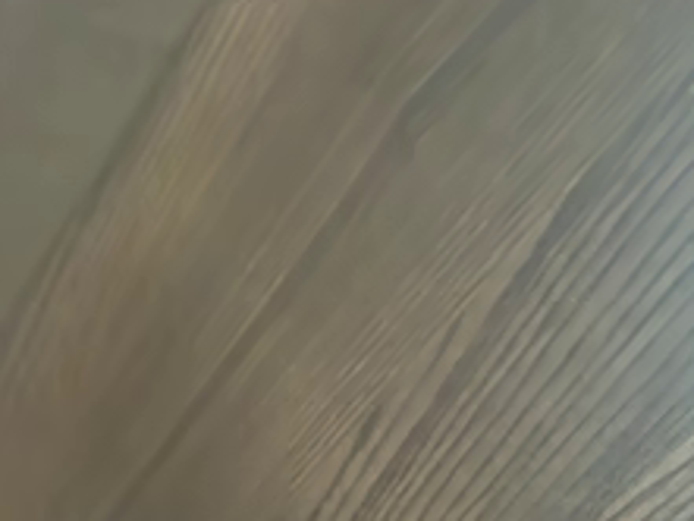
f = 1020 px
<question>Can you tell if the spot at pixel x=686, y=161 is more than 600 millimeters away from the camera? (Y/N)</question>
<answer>N</answer>
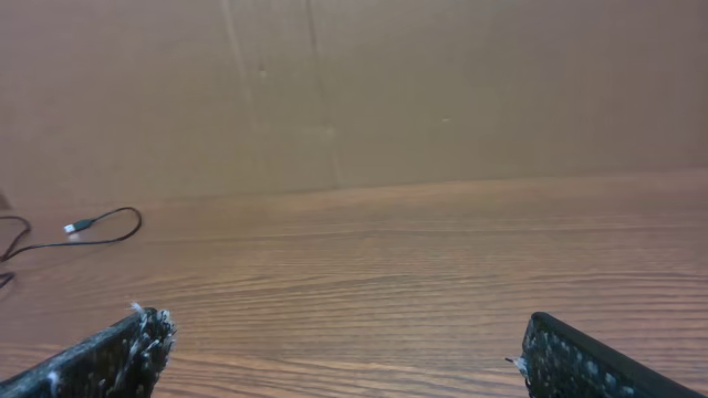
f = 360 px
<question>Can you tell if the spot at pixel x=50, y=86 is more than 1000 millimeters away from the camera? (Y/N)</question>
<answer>N</answer>
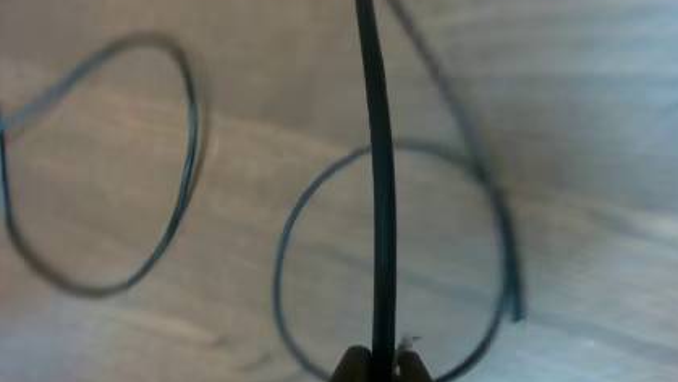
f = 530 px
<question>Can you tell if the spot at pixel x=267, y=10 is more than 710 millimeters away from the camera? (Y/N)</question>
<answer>N</answer>
